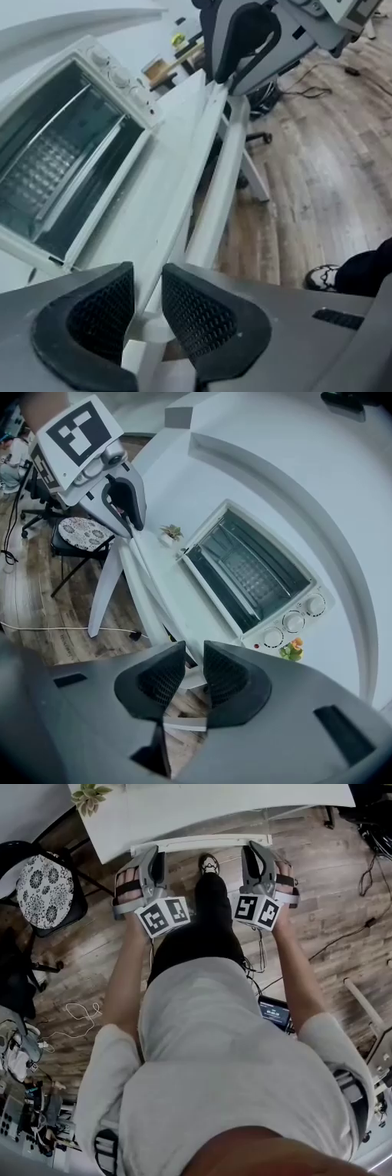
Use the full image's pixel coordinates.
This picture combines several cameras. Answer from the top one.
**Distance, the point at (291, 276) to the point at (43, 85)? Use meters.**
1.042 meters

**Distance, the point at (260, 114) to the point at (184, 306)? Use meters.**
1.686 meters

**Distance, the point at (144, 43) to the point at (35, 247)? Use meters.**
2.293 meters

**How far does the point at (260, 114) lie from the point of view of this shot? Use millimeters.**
1472 millimeters

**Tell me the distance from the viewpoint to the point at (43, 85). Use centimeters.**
18.7 centimeters

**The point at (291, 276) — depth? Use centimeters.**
75.6 centimeters

